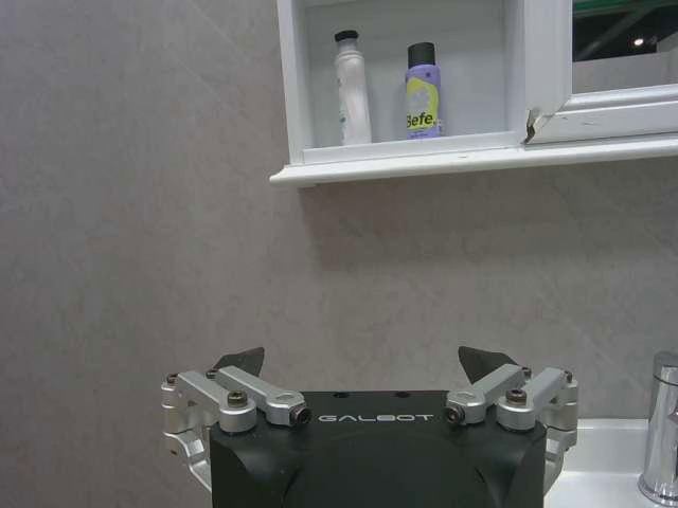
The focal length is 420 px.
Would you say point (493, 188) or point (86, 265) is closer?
point (493, 188)

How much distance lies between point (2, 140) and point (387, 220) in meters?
0.635

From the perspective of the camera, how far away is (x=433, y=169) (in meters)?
0.474

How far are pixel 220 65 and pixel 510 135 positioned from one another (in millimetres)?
424

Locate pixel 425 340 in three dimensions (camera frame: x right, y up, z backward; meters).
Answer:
(0.128, -0.120, -0.627)

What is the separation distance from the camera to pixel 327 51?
0.584m

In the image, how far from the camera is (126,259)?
676 millimetres

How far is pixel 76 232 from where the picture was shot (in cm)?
67.9

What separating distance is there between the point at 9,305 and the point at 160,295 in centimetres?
28.0

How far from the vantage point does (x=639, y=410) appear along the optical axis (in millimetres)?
596

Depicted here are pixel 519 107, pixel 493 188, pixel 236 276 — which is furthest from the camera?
pixel 236 276

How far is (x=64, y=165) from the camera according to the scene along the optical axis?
66.5cm

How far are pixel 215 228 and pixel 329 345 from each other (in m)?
0.256

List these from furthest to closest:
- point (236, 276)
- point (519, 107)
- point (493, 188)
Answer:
point (236, 276), point (493, 188), point (519, 107)

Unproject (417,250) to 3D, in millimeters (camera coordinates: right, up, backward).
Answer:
(113, 15, -609)

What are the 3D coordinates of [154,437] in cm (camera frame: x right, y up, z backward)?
(-32.3, -30.7, -71.6)

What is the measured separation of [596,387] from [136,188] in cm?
76.1

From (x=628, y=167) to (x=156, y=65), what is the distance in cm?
69.1

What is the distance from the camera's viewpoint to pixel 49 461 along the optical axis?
748 mm

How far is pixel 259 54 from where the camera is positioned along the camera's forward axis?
1.983ft

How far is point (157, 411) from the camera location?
0.713 meters

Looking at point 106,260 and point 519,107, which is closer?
point 519,107
